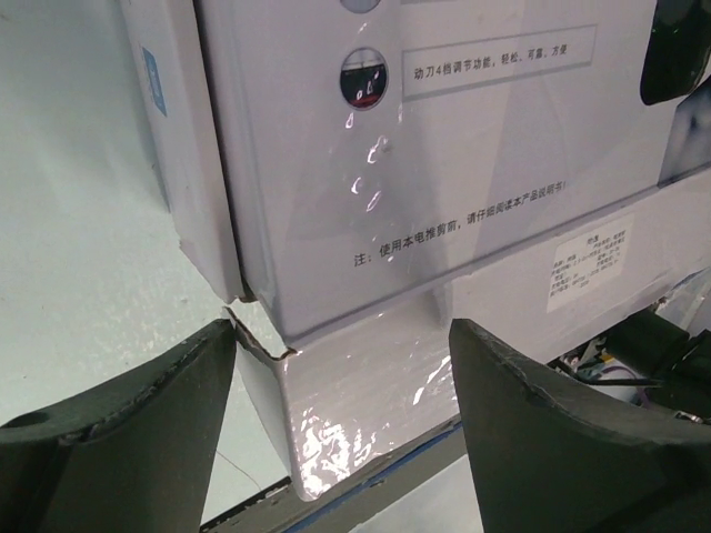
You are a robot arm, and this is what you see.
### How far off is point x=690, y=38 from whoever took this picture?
approximately 17.2 cm

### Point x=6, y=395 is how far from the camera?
approximately 17.8 cm

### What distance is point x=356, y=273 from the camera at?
approximately 12.7 cm

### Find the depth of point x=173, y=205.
approximately 16.7 cm

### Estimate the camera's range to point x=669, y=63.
approximately 17.2 cm

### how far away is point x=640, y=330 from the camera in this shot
approximately 48.6 cm

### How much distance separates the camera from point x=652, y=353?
approximately 47.2 cm

